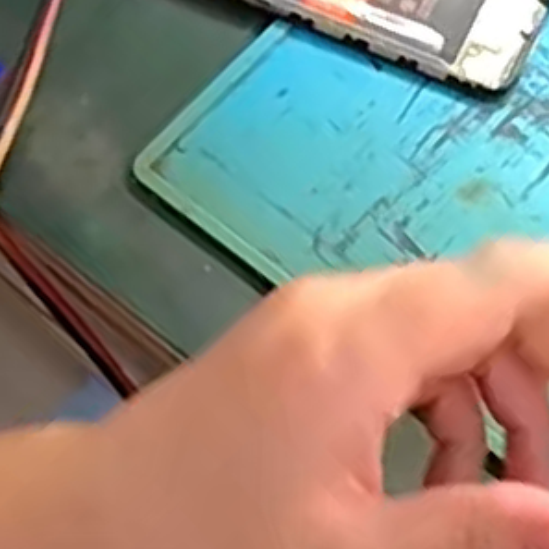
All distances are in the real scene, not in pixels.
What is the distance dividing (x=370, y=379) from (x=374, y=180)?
139 mm

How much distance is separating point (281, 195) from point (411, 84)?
5.9cm

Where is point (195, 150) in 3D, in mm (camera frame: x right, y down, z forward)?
(-26, -40, 366)

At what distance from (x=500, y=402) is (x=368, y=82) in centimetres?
14.0

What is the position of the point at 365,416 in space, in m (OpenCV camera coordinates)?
(0.019, 0.030, 0.235)

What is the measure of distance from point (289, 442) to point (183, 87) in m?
0.173

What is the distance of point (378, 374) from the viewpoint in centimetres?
23.3

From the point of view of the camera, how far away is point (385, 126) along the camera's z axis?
36.7 cm

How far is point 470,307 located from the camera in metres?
0.233

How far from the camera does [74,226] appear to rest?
13.90 inches

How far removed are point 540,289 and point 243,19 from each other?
7.42 inches

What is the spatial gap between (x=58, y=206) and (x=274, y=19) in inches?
3.83

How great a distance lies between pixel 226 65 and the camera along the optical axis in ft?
1.239

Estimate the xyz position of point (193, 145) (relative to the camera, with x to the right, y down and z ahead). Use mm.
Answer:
(-26, -42, 367)

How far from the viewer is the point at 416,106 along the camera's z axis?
0.369m

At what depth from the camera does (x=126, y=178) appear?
36.2 centimetres

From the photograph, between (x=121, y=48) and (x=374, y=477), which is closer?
(x=374, y=477)

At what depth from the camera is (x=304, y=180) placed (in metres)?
0.361

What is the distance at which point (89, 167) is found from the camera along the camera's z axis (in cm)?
36.1
